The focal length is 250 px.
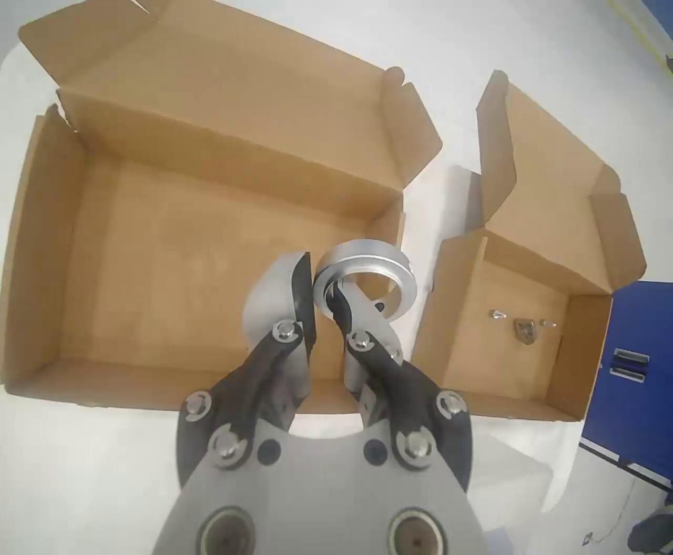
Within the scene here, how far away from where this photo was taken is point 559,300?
0.430 m

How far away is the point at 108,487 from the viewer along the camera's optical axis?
24.5cm

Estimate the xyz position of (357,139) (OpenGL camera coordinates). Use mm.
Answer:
(35, 155, -277)

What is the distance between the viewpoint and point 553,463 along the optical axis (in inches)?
18.12

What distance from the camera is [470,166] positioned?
367 mm

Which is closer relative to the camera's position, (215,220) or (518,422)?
(215,220)

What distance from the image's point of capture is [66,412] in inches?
9.17

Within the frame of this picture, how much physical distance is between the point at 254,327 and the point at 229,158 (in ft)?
0.641

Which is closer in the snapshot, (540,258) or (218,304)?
(218,304)

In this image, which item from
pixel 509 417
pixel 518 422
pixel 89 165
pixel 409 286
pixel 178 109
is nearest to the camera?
pixel 409 286

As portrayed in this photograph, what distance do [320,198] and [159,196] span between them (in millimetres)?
167

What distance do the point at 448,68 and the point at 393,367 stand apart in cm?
75.0

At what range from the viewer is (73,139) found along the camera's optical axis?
0.200 metres

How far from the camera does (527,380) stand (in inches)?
16.17

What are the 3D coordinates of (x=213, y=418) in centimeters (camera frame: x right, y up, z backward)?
(-3.2, -4.0, -6.9)

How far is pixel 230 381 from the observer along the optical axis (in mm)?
80

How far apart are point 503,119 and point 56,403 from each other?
23.63 inches

